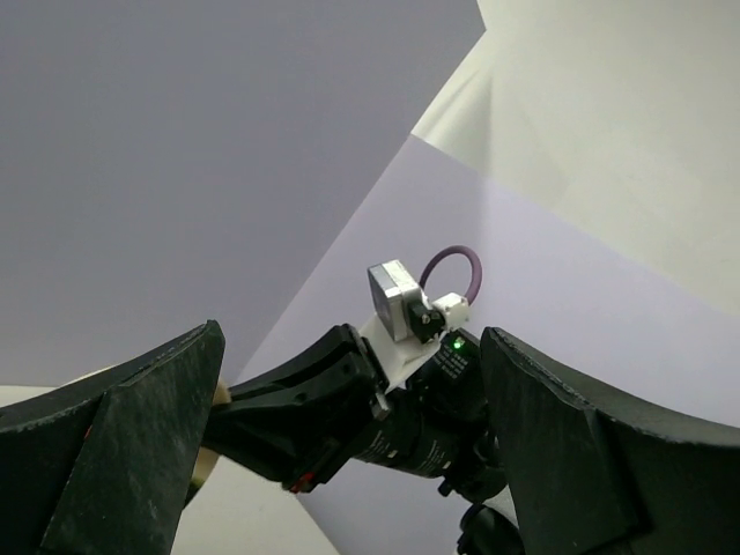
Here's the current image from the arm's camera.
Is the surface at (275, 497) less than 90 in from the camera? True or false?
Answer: True.
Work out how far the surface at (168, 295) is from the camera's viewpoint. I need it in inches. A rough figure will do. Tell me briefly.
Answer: From the lens, the surface at (168, 295) is about 37 in away.
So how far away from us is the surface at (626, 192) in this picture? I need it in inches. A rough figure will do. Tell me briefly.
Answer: In this image, the depth of the surface at (626, 192) is roughly 40 in.
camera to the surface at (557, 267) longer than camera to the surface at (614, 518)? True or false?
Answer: True.
